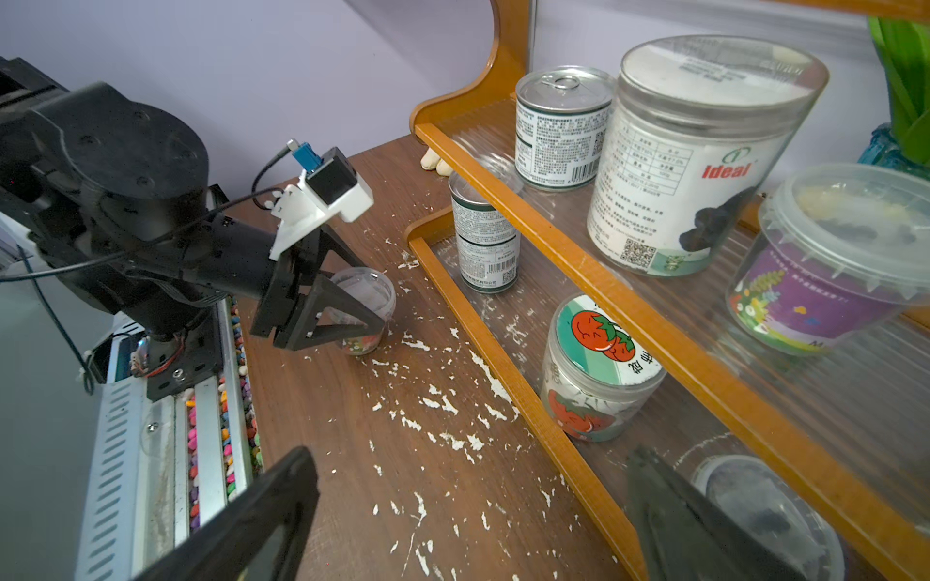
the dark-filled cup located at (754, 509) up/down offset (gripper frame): 10.6 centimeters down
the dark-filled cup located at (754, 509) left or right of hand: right
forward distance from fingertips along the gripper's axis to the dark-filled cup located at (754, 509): 5.3 centimeters
